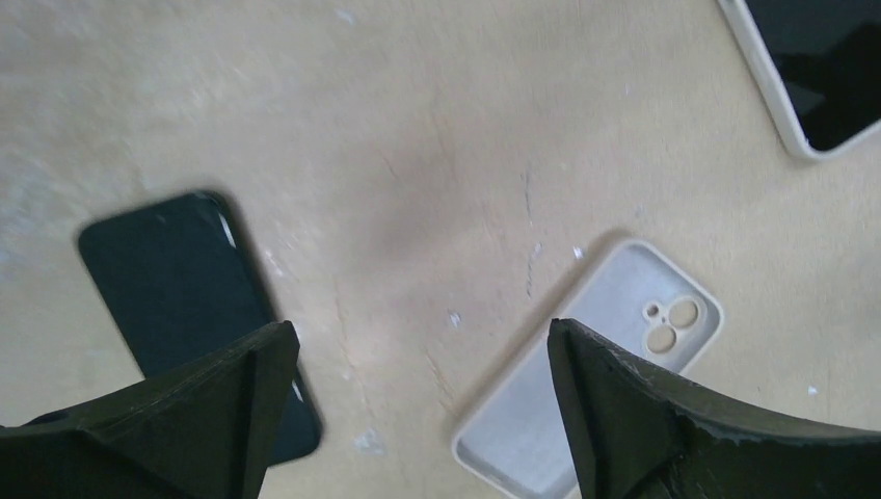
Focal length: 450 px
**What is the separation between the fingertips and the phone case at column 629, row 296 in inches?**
5 in.

